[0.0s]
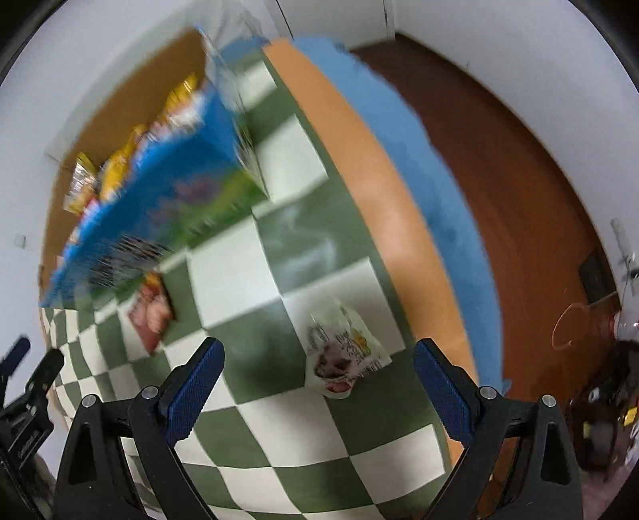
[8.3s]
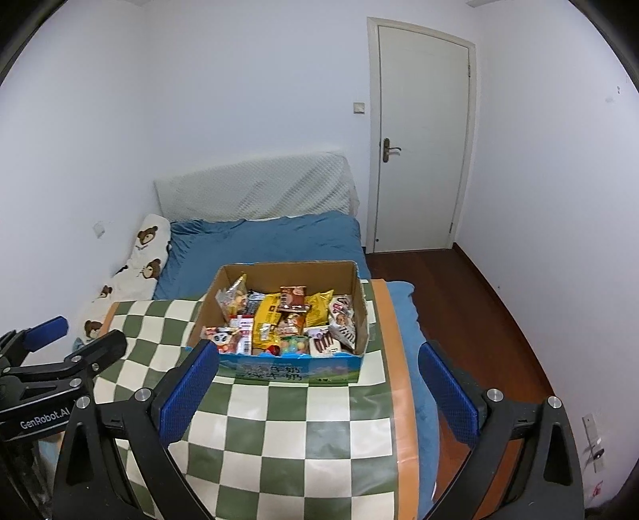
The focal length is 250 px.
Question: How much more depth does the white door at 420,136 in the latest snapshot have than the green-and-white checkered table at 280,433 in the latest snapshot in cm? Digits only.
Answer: 117

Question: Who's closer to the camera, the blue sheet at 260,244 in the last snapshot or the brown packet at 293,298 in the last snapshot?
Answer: brown packet

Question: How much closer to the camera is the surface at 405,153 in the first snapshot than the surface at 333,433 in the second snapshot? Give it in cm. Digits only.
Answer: 17

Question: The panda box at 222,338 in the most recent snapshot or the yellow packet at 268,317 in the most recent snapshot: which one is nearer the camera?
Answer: panda box

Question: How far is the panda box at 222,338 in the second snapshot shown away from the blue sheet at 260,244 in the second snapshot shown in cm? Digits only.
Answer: 109

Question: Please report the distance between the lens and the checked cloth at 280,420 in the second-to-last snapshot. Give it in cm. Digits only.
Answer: 19

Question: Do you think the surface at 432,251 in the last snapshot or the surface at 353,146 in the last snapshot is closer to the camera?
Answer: surface at 353,146 in the last snapshot

